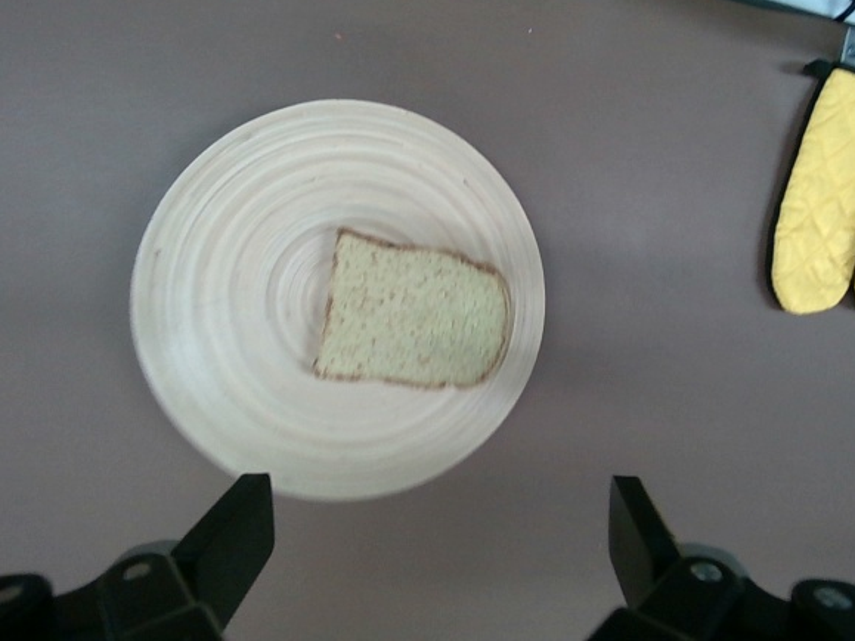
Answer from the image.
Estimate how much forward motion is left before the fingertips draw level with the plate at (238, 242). To be level with the plate at (238, 242), the gripper must still advance 27.5 cm.
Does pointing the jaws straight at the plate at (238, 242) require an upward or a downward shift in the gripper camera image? To point right at the plate at (238, 242), the image-frame shift for the gripper is up.
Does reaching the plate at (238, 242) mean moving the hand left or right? With respect to the fingers, the plate at (238, 242) is located on the left.
